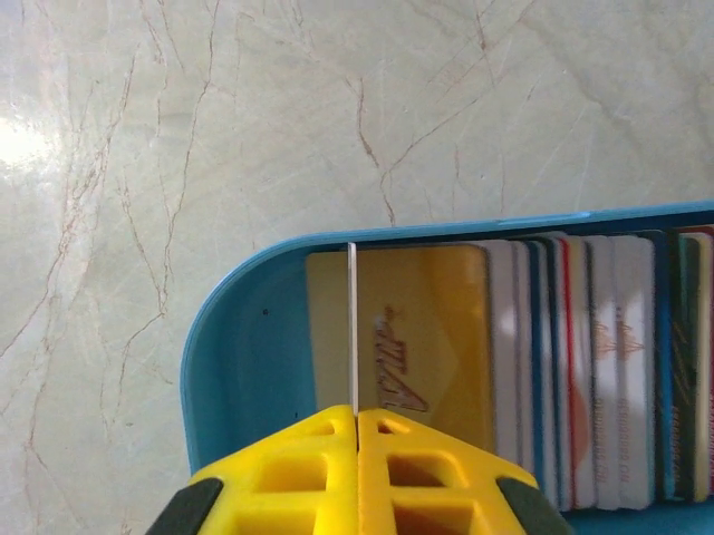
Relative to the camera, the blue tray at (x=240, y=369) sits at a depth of 5.5 inches.
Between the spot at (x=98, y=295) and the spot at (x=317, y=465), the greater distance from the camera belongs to the spot at (x=98, y=295).
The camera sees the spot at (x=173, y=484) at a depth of 6.0 inches.
